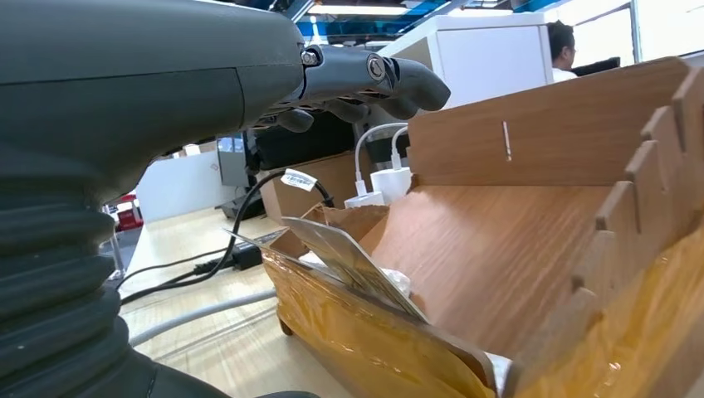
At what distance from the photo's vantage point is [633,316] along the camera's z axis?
118mm

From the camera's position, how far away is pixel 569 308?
9.5cm
